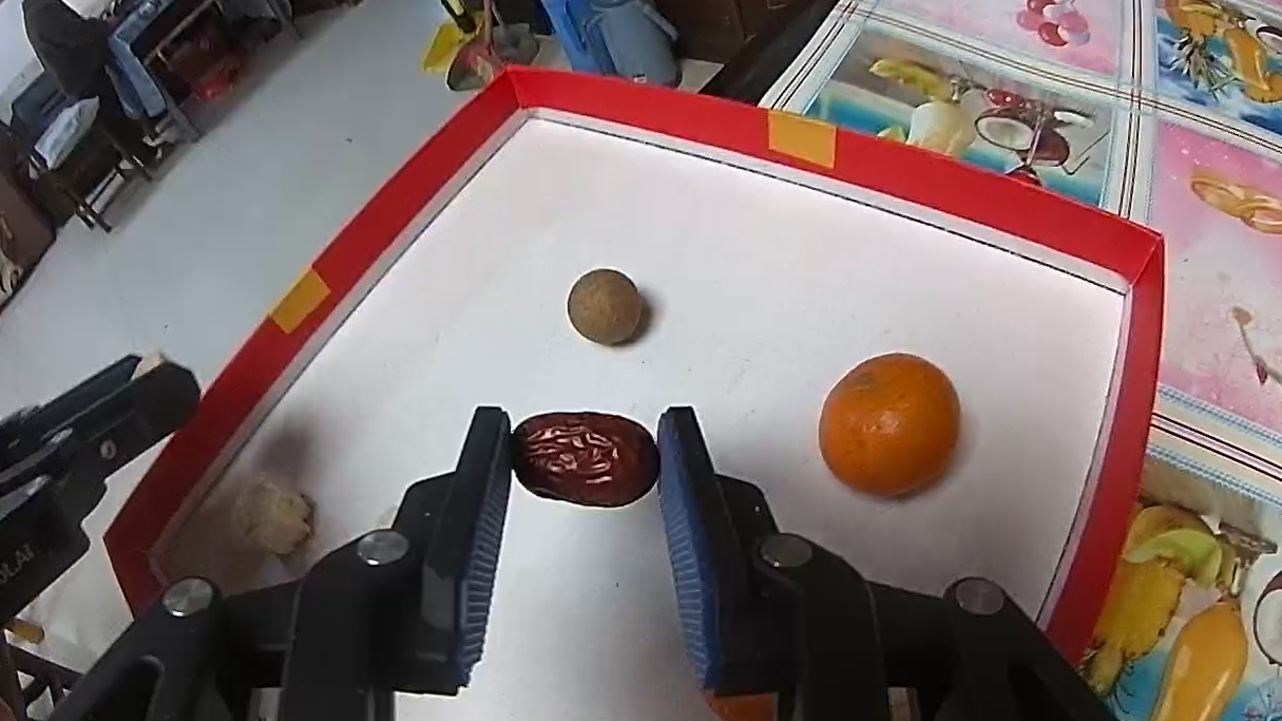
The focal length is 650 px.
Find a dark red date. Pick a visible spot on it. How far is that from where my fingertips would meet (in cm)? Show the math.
Where the fingertips would meet: pixel (584, 445), depth ≈ 12.9 cm
Dark red date: pixel (577, 457), depth ≈ 11.8 cm
Ahead = object depth - fingertip depth = 11.8 - 12.9 = -1.1 cm
Right of the fingertips ≈ -0.1 cm
Down from the fingertips ≈ -0.1 cm
Total distance = √(ahead² + right² + down²) = √((-1.1)² + (-0.1)² + (-0.1)²) = 1.1 cm
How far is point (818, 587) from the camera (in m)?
0.071
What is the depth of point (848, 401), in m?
0.137
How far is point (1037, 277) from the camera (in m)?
0.164
